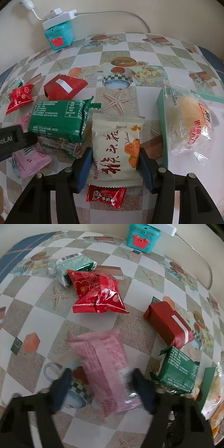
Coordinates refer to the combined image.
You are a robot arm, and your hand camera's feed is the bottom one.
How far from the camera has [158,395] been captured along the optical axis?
0.067 metres

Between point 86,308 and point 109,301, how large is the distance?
2.9 centimetres

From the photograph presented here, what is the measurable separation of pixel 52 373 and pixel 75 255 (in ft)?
0.660

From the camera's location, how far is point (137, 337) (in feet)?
0.484

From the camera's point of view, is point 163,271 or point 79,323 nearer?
point 79,323

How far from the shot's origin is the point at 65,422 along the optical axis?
100mm

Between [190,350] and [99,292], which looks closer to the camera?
[99,292]

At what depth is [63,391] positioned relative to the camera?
0.077m

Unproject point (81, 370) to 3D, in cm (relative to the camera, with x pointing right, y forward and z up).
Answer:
(-3.8, 12.4, -4.3)

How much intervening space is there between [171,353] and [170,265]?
283mm

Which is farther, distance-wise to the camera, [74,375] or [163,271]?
[163,271]

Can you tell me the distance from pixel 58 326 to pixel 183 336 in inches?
6.76

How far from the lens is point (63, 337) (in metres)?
0.131

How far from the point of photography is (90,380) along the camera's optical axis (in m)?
0.094

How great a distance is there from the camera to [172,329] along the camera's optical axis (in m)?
0.120

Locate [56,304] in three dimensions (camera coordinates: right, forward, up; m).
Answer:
(-0.084, 0.140, 0.049)

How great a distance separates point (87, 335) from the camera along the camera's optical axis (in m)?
0.112
